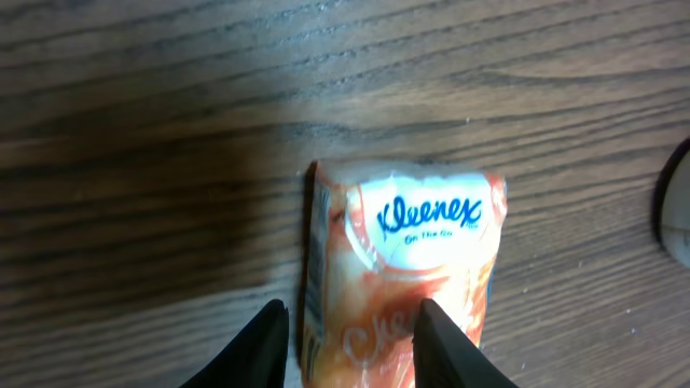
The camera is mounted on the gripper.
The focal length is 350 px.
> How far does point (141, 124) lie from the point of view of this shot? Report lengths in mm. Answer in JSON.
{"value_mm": 89}
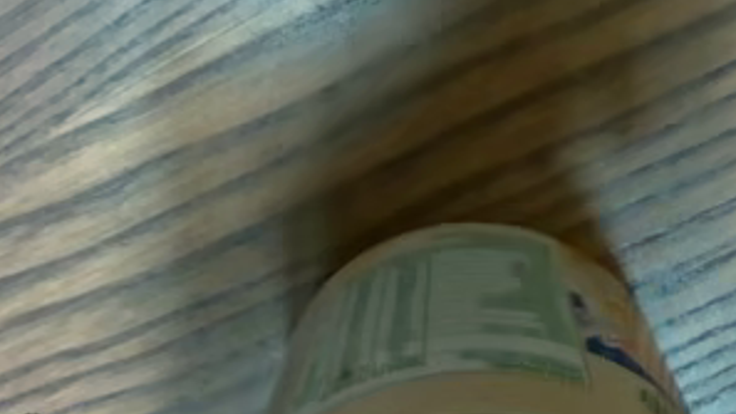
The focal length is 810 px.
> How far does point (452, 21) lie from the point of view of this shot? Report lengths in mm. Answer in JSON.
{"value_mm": 128}
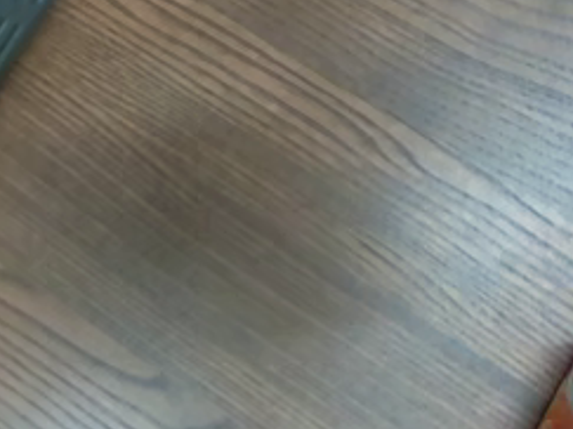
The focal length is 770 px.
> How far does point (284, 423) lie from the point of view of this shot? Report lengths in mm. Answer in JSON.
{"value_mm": 372}
